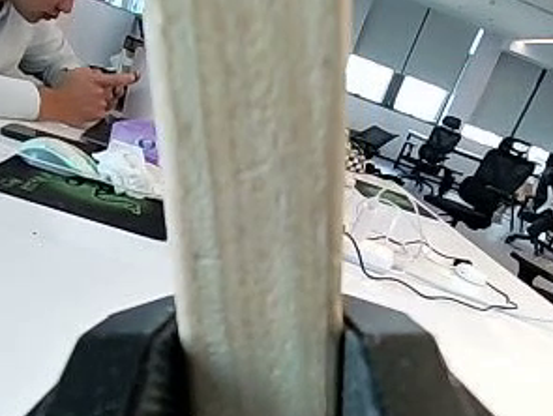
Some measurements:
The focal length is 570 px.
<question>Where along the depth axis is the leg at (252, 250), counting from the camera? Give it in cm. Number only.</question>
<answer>7.5</answer>
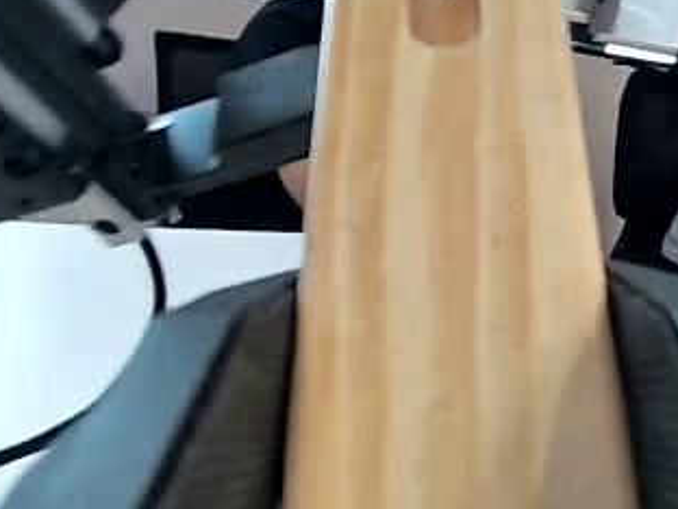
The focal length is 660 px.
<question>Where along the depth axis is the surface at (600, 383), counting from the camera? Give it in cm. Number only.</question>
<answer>7.7</answer>
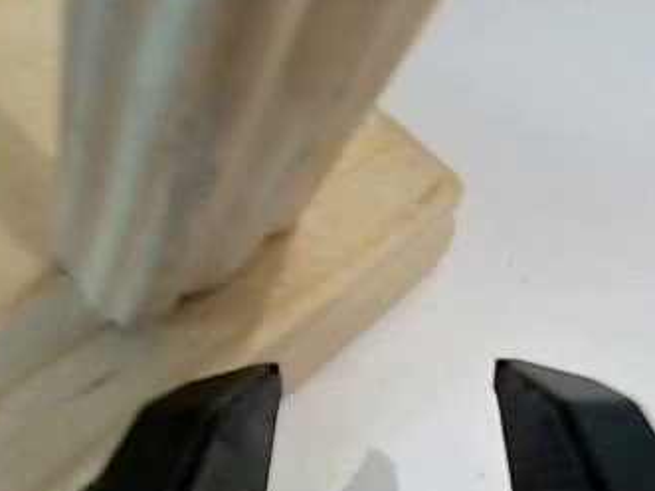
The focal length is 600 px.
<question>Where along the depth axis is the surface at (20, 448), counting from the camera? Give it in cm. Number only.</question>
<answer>9.4</answer>
